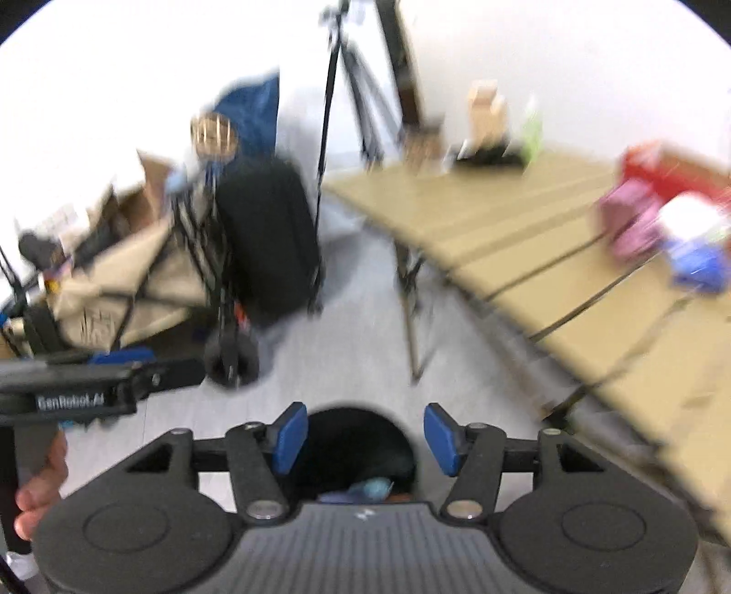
3D dist pixel (x=279, y=124) to pixel (x=328, y=233): 20.8 in
pixel (x=328, y=233) distance to camera: 56.8 in
pixel (x=279, y=124) depth value: 43.4 in
pixel (x=385, y=197) distance from pixel (x=301, y=45): 40.3 in
est. distance pixel (x=635, y=302) to pixel (x=556, y=138): 77.0 in
foreground pick, pixel (x=556, y=138) vs pixel (x=635, y=302): Pixel (x=635, y=302)
distance camera to pixel (x=385, y=197): 19.4 in
